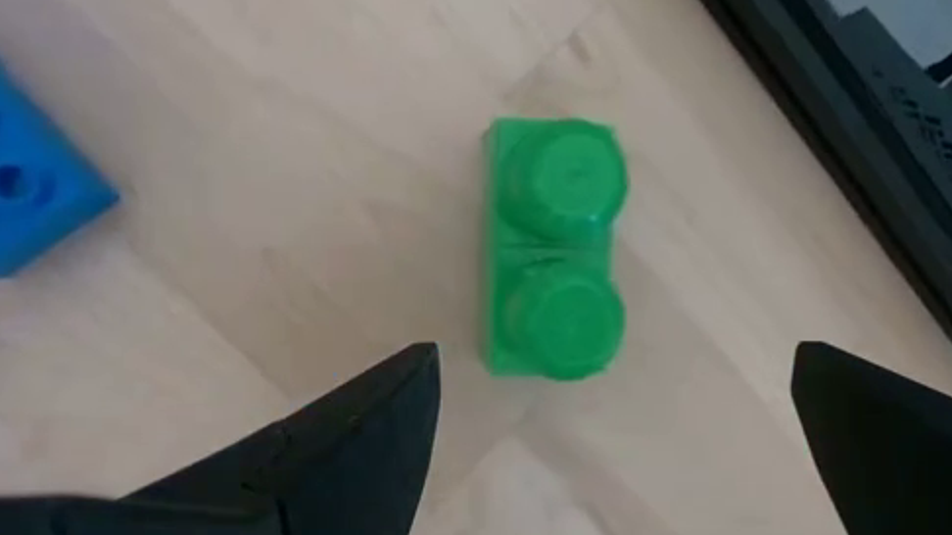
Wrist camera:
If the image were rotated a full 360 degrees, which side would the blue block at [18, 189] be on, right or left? left
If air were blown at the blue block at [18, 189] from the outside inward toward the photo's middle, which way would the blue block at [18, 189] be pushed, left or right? right
